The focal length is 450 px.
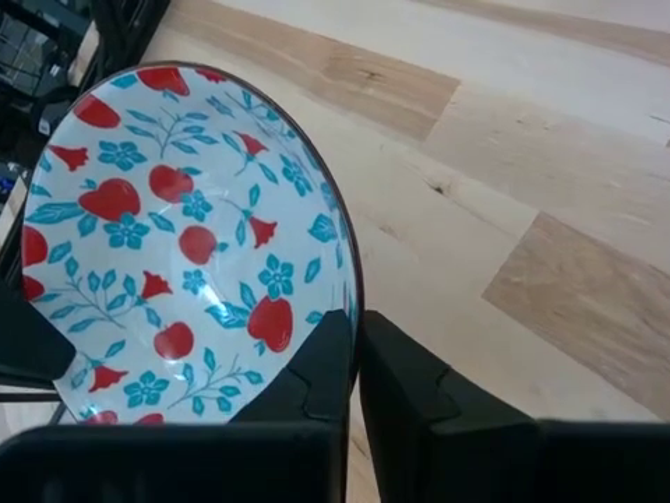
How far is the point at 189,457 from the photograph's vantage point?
35 millimetres

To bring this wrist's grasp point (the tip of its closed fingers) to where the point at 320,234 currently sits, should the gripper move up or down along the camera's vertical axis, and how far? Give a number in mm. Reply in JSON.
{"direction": "up", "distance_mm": 25}

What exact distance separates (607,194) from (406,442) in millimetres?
169

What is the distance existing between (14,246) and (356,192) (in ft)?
1.570

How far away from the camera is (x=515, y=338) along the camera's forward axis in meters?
0.199

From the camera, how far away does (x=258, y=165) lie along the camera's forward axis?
135mm

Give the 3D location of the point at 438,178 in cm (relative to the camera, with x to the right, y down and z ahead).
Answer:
(5.4, -3.8, 23.8)

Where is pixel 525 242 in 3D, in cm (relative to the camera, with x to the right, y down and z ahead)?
(8.5, -0.4, 20.6)

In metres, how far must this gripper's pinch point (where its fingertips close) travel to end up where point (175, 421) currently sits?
0.072

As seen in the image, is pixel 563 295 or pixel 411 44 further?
pixel 411 44

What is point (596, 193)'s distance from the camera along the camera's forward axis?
19.5 cm

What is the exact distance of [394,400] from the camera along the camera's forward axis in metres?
0.073

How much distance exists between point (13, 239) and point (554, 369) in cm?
59.0

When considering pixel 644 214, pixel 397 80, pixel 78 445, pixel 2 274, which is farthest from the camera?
pixel 2 274

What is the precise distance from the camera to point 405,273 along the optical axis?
0.236 metres

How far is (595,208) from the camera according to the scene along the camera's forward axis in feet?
0.635

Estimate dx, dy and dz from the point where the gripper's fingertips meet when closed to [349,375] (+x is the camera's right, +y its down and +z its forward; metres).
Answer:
(-0.003, 0.000, -0.036)

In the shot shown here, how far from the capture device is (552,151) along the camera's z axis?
0.209 metres

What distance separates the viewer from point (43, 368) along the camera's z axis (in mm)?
135

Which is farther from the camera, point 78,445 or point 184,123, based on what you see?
point 184,123

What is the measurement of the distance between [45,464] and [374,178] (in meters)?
0.239

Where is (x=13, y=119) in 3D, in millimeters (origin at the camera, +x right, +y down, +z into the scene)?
(-319, -131, 430)

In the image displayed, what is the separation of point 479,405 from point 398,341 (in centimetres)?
2.6

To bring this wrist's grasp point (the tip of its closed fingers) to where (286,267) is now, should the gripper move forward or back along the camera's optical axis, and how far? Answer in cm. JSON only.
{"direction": "forward", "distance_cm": 2.7}

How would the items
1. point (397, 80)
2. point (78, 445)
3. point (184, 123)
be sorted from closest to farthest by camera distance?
point (78, 445)
point (184, 123)
point (397, 80)

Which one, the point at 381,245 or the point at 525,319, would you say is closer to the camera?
the point at 525,319

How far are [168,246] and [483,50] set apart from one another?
0.626 feet
